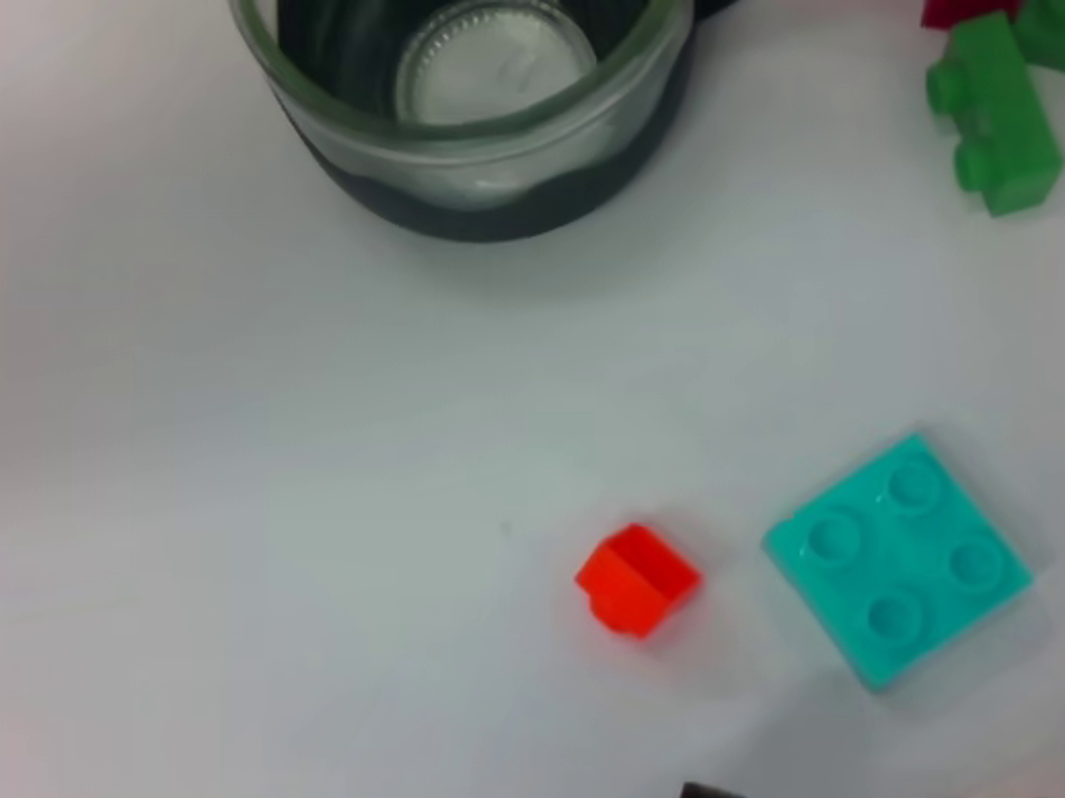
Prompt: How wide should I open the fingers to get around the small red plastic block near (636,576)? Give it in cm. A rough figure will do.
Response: roughly 2 cm

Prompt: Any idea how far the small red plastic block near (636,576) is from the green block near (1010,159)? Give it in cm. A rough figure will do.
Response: roughly 10 cm

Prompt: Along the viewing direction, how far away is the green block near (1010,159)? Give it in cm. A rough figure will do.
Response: roughly 22 cm

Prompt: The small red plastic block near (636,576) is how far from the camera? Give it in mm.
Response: roughly 209 mm

